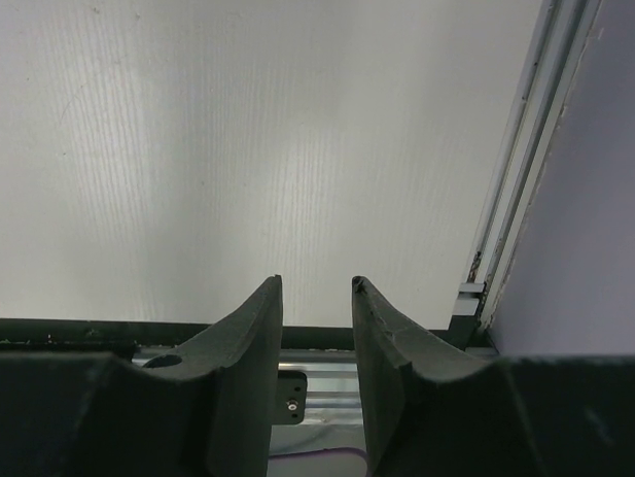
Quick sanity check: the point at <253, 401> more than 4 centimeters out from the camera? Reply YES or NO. YES
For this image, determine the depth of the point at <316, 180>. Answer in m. 0.321 meters
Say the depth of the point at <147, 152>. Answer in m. 0.302 meters
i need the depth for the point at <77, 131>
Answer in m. 0.291 meters
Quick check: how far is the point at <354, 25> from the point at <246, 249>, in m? 0.192 meters
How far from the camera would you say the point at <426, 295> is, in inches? 15.0 inches
